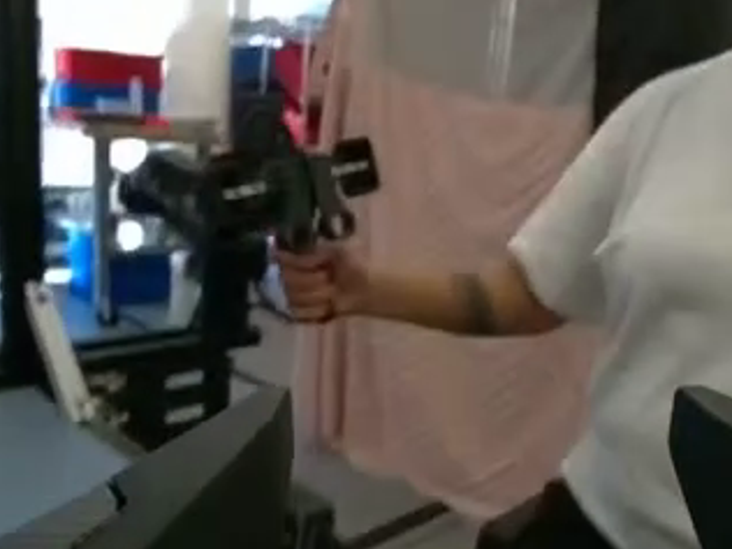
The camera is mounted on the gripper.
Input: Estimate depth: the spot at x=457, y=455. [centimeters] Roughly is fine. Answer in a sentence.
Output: Along the camera's viewing axis, the spot at x=457, y=455 is 239 centimeters out.
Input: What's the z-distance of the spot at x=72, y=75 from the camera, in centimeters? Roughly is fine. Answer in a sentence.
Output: The distance between the lens and the spot at x=72, y=75 is 306 centimeters.
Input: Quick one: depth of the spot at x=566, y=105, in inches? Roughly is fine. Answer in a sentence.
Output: Relative to the camera, the spot at x=566, y=105 sits at a depth of 79 inches.
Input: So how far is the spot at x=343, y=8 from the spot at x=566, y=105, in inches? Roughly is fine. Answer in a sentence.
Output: The vector from the spot at x=343, y=8 to the spot at x=566, y=105 has a length of 29 inches.
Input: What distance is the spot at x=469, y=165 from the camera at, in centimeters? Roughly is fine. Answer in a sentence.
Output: The spot at x=469, y=165 sits 220 centimeters from the camera.
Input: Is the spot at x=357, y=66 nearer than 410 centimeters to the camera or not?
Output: Yes.
